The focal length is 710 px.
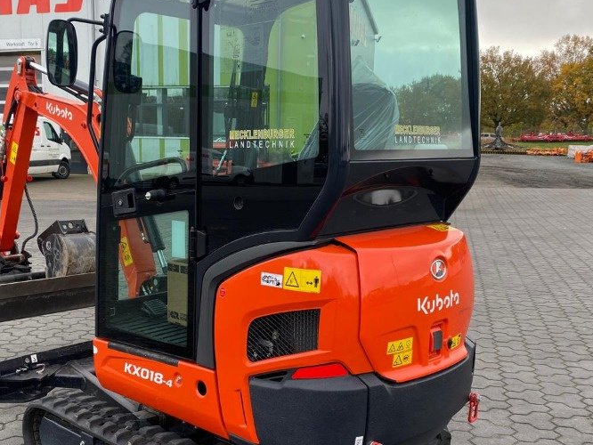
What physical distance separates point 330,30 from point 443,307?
1.26 metres

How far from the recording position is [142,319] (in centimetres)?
340

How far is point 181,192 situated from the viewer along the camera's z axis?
310cm

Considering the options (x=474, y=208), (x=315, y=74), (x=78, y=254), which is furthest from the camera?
(x=474, y=208)

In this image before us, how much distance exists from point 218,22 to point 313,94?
0.60 metres

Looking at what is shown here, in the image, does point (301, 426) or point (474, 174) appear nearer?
point (301, 426)

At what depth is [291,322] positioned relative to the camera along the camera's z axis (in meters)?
2.75

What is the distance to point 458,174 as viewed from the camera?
128 inches

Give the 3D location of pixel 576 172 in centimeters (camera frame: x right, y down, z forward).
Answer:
(1147, -205, 3011)

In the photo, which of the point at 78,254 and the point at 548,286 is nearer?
the point at 78,254

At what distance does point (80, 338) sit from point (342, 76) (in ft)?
14.6

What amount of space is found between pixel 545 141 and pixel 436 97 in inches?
2413

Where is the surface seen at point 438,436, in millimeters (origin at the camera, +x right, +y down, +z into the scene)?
(712, 1078, 3592)

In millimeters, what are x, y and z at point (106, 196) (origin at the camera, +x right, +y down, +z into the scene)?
(-946, -131, 3477)

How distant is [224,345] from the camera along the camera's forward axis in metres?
2.87

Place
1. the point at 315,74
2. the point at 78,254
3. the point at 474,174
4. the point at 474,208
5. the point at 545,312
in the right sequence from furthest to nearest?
1. the point at 474,208
2. the point at 545,312
3. the point at 78,254
4. the point at 474,174
5. the point at 315,74

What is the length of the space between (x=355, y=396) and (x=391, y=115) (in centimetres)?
113

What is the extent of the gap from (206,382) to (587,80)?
60.1 m

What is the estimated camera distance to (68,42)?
3543 millimetres

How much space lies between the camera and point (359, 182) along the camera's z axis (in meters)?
2.71

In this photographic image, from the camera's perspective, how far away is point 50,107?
4546mm

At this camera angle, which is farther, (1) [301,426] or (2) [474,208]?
(2) [474,208]

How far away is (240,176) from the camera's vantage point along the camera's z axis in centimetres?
289
